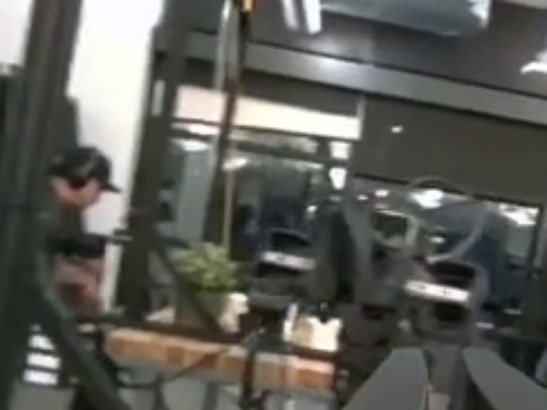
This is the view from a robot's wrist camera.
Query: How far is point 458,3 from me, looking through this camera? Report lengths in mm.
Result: 3881 millimetres
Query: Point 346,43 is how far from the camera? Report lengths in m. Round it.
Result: 3.92 metres
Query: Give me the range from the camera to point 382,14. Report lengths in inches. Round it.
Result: 155 inches
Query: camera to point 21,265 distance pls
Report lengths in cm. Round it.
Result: 69 centimetres
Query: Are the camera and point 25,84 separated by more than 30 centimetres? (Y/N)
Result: Y
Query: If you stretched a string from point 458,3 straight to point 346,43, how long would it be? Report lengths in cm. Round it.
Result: 63 centimetres
